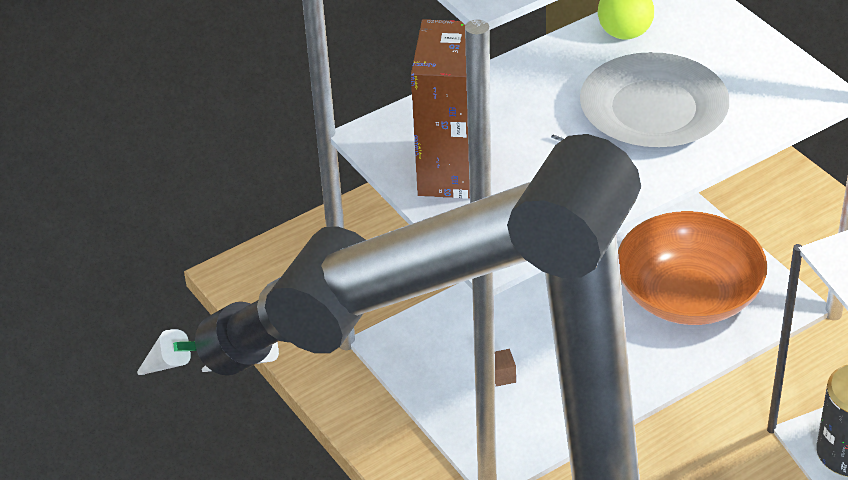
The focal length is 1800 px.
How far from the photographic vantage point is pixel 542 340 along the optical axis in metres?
2.11

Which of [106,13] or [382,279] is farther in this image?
[106,13]

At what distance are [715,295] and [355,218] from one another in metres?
0.47

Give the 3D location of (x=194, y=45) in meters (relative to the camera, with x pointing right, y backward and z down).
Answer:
(-0.501, -3.932, -0.424)

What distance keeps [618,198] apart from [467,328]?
31.23 inches

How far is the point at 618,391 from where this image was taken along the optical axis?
147.3cm

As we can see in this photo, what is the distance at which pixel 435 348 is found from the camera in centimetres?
210.6

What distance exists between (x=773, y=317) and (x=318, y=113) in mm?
619

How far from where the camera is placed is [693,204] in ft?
7.43

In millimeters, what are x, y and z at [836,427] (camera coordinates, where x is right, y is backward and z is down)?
(436, -1906, 198)

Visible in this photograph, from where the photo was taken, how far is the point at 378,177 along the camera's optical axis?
6.060 feet

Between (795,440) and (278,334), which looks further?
(795,440)

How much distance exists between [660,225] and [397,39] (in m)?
1.82

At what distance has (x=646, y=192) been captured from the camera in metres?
1.81

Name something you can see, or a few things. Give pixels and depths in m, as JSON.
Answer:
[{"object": "bowl", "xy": [692, 267], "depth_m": 2.179}, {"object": "plate", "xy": [654, 99], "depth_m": 1.913}]

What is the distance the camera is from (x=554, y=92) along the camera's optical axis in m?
1.93

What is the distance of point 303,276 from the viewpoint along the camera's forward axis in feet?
4.99

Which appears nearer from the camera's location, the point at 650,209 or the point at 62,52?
the point at 650,209
